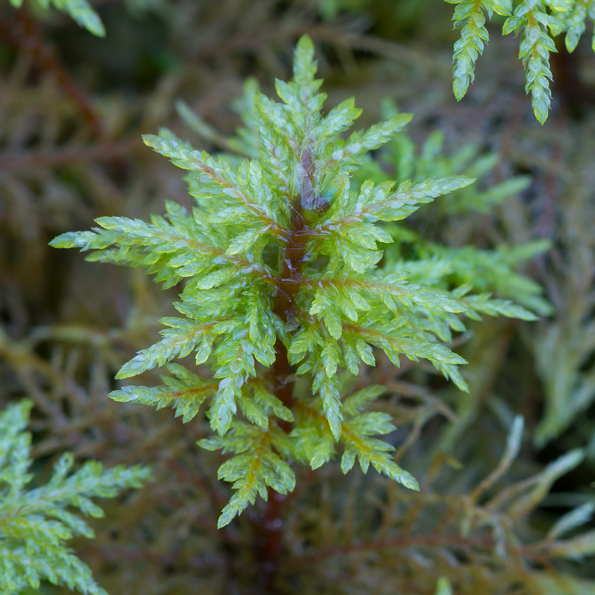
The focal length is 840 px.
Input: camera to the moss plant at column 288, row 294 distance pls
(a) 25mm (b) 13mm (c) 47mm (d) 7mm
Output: c
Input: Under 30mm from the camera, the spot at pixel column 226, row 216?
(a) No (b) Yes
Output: a
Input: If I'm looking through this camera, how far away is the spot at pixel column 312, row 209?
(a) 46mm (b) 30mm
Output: a
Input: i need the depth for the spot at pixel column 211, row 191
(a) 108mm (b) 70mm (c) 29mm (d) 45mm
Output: d
